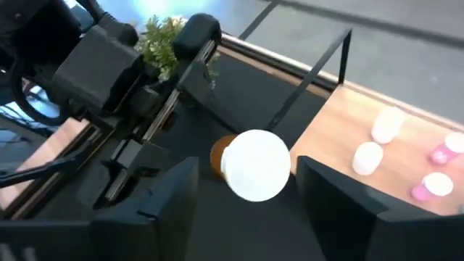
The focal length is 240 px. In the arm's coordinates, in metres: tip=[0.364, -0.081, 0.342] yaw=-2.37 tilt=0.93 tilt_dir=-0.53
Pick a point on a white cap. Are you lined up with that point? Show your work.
White cap: at (255, 159)
Going straight down, the gripper lands at: (271, 192)
Gap right in the picture ~ -0.005 m
Gap up in the picture ~ 0.016 m
Picture right, in the arm's axes = (cos(yaw), sin(yaw)) = (cos(-2.37), sin(-2.37)) = (-0.717, -0.697)
Picture up, in the arm's axes = (-sin(yaw), cos(yaw)) = (0.697, -0.717)
Move = gap right * picture right + gap up * picture up = -0.005 * (-0.717, -0.697) + 0.016 * (0.697, -0.717) = (0.015, -0.008) m
New position = tip + move = (0.364, -0.081) + (0.015, -0.008) = (0.379, -0.089) m
Distance to move = sqrt(0.015**2 + (-0.008)**2) = 0.017 m
Lined up (within 0.02 m)? 0.017 < 0.02, so yes
